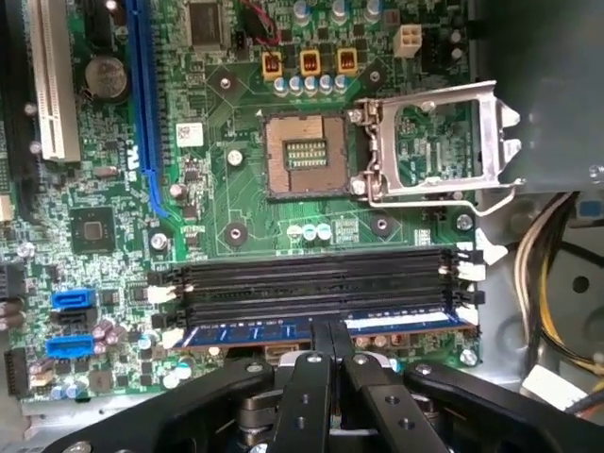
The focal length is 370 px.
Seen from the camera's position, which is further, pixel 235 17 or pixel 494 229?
pixel 494 229

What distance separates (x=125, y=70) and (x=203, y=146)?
52 mm

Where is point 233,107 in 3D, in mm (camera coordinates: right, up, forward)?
(-35, 62, 186)

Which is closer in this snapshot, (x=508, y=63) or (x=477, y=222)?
(x=508, y=63)

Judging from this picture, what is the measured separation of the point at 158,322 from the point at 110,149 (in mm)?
89

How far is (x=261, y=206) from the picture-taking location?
7.48 inches

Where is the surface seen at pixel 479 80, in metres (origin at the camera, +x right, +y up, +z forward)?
(0.094, 0.079, 0.195)

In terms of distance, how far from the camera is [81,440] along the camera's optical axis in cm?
7.5

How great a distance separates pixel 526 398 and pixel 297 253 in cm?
12.0

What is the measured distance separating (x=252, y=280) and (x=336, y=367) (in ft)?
0.252

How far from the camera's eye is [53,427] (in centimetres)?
20.1

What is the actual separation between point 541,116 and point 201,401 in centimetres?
16.3

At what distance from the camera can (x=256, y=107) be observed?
0.187 meters

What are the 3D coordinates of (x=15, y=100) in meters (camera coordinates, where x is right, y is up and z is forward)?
(-0.139, 0.063, 0.178)

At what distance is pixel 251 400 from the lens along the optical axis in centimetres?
10.3

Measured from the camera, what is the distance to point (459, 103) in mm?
189

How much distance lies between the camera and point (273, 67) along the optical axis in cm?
18.0

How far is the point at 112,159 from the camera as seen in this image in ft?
0.609

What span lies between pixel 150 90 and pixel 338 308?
0.141 m

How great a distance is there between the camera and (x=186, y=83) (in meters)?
0.185
